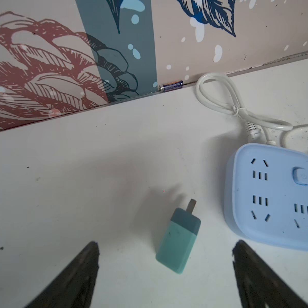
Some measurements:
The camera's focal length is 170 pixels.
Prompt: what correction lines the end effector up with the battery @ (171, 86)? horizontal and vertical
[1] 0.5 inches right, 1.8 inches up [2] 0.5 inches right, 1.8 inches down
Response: 1

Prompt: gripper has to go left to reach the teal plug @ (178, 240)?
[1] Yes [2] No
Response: 2

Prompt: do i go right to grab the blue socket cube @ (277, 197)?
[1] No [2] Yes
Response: 2

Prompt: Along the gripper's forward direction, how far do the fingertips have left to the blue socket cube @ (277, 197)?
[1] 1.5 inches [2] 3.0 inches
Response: 2

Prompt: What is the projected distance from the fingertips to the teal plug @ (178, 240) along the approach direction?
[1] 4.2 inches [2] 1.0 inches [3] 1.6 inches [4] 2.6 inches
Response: 3

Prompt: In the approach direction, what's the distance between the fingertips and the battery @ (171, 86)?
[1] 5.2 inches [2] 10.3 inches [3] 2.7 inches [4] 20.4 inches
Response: 2

